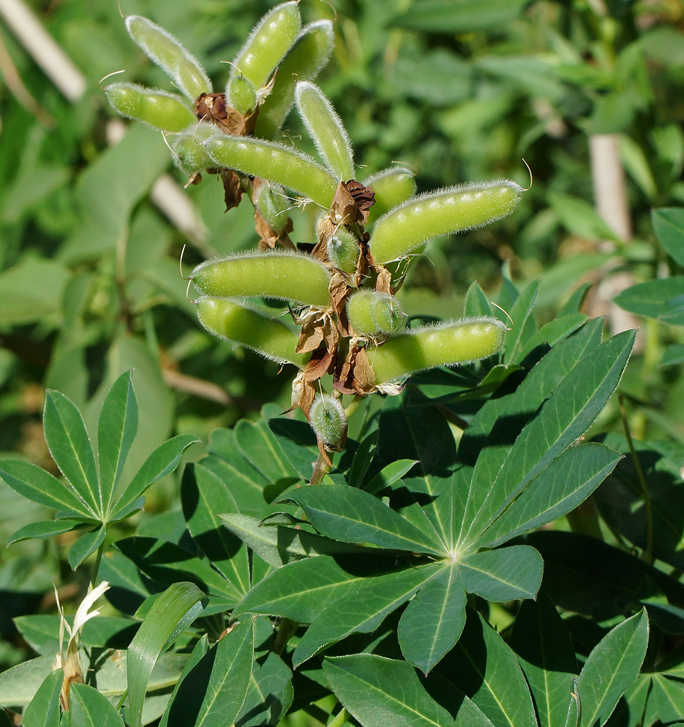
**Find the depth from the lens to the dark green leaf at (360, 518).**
28.8 cm.

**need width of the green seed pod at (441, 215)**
1.1 cm.

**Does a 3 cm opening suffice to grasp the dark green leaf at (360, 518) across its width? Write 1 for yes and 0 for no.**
1

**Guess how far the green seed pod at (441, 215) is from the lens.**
29.0 cm.

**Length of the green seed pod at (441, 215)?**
4.2 cm.

